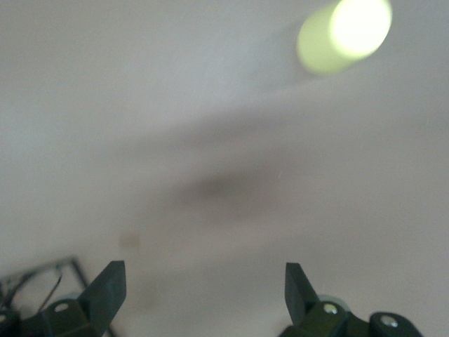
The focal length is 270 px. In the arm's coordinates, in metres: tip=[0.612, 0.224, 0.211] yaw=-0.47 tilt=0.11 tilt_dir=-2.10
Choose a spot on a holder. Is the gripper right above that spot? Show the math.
Holder: pixel (42, 277)
Where the gripper would land: (217, 178)
Gap right in the picture ≈ -0.269 m
Gap up in the picture ≈ -0.153 m
Picture right, in the arm's axes = (cos(yaw), sin(yaw)) = (cos(-0.47), sin(-0.47)) = (0.892, -0.453)
Picture up, in the arm's axes = (-sin(yaw), cos(yaw)) = (0.453, 0.892)
Move = gap right × picture right + gap up × picture up = -0.269 × (0.892, -0.453) + (-0.153) × (0.453, 0.892) = (-0.309, -0.015) m
Target = tip + move = (0.612, 0.224) + (-0.309, -0.015) = (0.303, 0.209) m
Distance to move = √((-0.309)² + (-0.015)²) = 0.309 m
Lined up (within 0.02 m)? 0.309 ≥ 0.02, so no
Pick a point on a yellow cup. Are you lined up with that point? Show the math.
Yellow cup: pixel (344, 36)
Where the gripper would land: (217, 178)
Gap right in the picture ≈ 0.124 m
Gap up in the picture ≈ 0.160 m
Picture right, in the arm's axes = (cos(yaw), sin(yaw)) = (cos(-0.47), sin(-0.47)) = (0.892, -0.453)
Picture up, in the arm's axes = (-sin(yaw), cos(yaw)) = (0.453, 0.892)
Move = gap right × picture right + gap up × picture up = 0.124 × (0.892, -0.453) + 0.160 × (0.453, 0.892) = (0.183, 0.087) m
Target = tip + move = (0.612, 0.224) + (0.183, 0.087) = (0.795, 0.311) m
Distance to move = √(0.183² + 0.087²) = 0.203 m
Lined up (within 0.02 m)? 0.203 ≥ 0.02, so no
